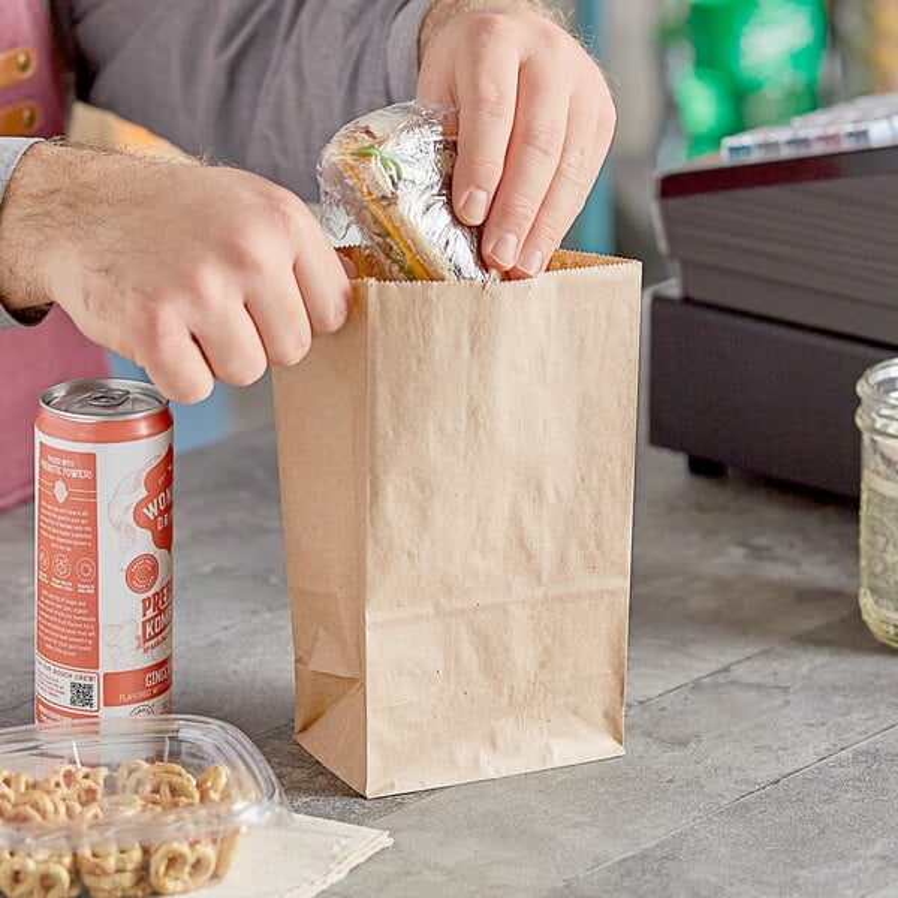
Check whether the distance from the camera to the brown kraft paper bag @ (463, 527) is below 3000 millimeters. Write 1 for yes and 0 for no. Answer: 1
Estimate the distance from the camera to the soda can. Reply in plain English. Answer: Maybe 1101 millimeters.
Q: distance between the white paper napkin @ (297, 858) and the brown kraft paper bag @ (463, 527)? Reply in plain English. Answer: It's about 161 millimeters.
